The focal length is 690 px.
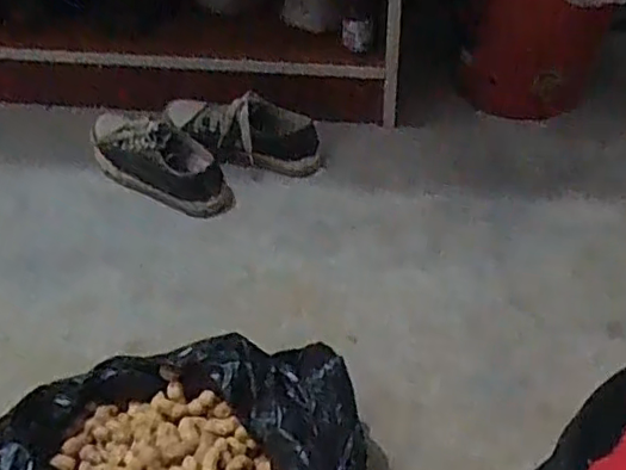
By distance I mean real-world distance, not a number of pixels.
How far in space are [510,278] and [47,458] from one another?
0.505m

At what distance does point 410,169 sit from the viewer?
0.891 metres

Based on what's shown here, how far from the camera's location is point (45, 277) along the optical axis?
0.809 meters

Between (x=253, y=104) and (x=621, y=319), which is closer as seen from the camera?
(x=621, y=319)

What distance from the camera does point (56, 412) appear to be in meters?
0.641

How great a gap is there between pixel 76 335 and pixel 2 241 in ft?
0.629

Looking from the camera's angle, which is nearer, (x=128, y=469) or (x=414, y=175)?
(x=128, y=469)

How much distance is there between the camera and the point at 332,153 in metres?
0.918

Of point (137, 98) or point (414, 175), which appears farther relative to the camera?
point (137, 98)

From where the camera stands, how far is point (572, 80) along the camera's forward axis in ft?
3.236

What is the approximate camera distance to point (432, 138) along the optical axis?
3.005 feet

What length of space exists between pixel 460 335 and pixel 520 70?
0.455 metres

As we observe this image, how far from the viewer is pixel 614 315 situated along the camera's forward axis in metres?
0.731

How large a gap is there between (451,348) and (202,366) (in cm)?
26.1

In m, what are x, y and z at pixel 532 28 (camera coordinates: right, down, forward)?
(0.287, -0.271, 0.892)

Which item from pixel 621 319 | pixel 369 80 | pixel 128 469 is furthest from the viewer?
pixel 369 80

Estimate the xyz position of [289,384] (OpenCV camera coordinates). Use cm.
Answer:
(-2.0, 13.0, 60.3)

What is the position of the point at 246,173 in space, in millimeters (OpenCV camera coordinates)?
(-85, -78, 889)

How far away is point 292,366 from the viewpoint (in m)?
0.611

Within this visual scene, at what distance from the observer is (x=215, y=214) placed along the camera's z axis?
2.820ft

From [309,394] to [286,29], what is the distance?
0.560m

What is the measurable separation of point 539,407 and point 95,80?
2.355 ft

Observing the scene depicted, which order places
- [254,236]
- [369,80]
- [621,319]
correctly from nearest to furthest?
[621,319] < [254,236] < [369,80]
